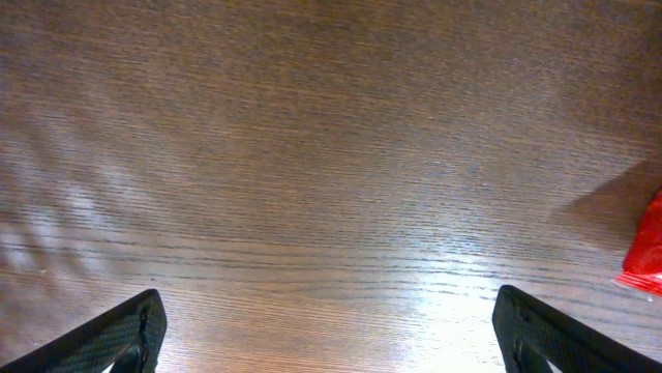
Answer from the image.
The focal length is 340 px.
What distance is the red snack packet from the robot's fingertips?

196 millimetres

